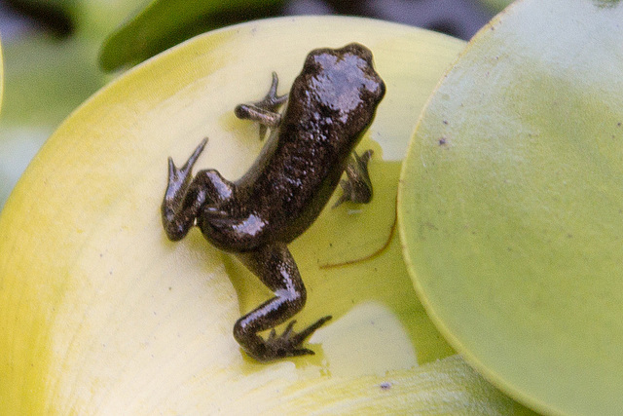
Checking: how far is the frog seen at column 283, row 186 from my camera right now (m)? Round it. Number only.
0.04
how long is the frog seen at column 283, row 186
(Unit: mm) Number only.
18
